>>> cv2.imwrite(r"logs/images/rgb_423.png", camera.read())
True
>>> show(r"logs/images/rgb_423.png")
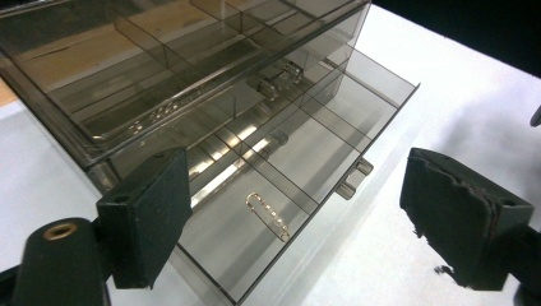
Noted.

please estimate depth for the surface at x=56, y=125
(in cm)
~11.3 cm
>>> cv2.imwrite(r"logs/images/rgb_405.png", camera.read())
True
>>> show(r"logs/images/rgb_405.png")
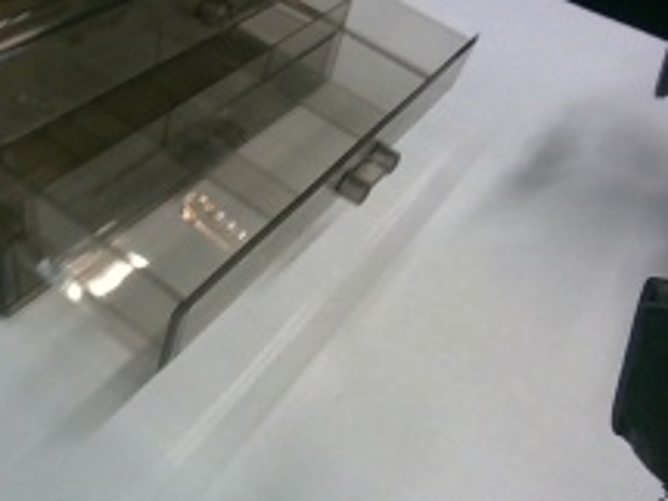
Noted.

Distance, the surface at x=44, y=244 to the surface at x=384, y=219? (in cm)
~17.0 cm
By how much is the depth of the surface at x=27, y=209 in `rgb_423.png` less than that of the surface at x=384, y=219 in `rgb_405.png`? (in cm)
13.3 cm
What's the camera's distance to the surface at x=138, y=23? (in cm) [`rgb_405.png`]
~21.4 cm
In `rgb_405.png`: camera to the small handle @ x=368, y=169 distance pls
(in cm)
~27.0 cm
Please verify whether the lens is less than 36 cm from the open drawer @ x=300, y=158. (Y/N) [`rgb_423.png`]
Y
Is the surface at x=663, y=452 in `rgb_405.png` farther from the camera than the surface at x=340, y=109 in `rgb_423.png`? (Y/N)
N
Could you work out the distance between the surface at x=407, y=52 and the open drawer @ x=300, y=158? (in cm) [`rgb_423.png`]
~25.5 cm
